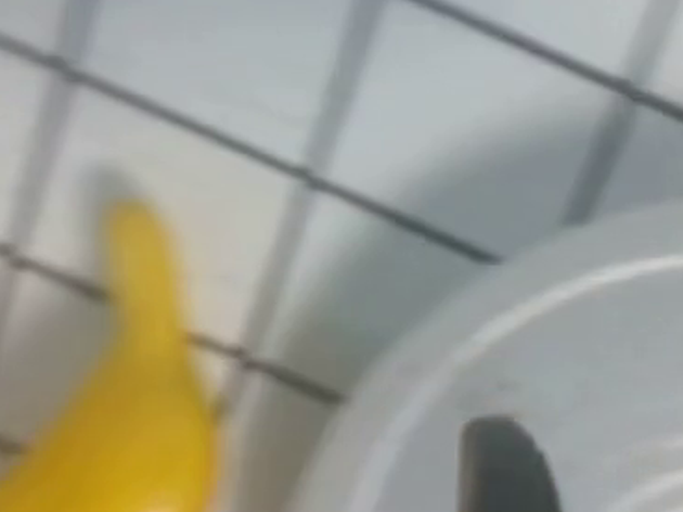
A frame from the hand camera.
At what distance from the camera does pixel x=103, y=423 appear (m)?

0.195 m.

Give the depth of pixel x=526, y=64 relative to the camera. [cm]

21.1 cm.

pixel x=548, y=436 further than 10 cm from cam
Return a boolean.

True

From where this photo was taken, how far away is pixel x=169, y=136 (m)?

0.215 m.

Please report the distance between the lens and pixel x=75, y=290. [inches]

8.6 in.

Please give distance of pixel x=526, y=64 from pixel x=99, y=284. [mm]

92 mm.

